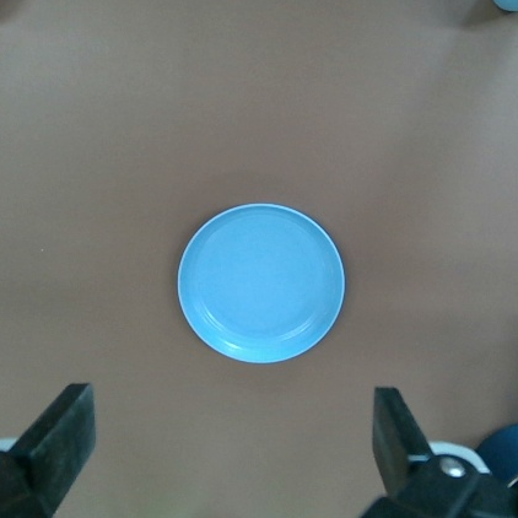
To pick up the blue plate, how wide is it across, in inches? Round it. approximately 8 inches
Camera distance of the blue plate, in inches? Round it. approximately 23 inches
